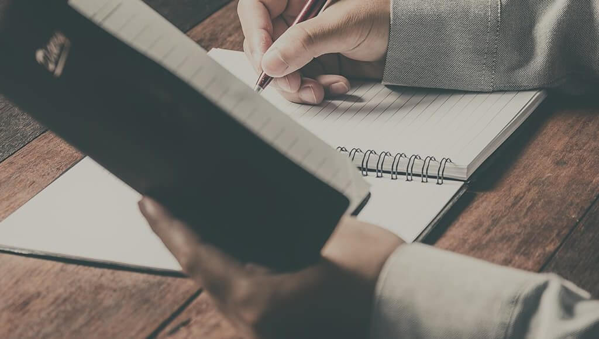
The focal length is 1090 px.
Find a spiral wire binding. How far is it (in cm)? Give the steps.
Position in the image: (396, 164)
Opposite edges: (337, 149), (444, 171)
Span in pixels = √((444 − 337)² + (171 − 149)²) = 109 px
Real span ≈ 7.0 cm
Depth = focal length × real span / span in pixels = 1090 × 7.0 / 109 = 70.0 cm
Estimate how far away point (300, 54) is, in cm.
78.7
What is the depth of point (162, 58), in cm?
52.0
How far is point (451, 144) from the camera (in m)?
0.70
